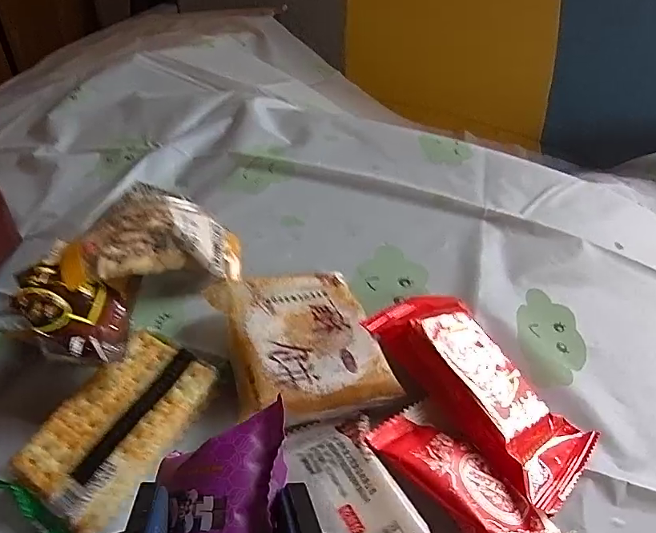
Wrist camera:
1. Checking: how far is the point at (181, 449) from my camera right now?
Depth: 186 mm.
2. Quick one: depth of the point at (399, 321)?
Looks like 215 mm.
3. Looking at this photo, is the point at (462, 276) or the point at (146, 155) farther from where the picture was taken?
Probably the point at (146, 155).
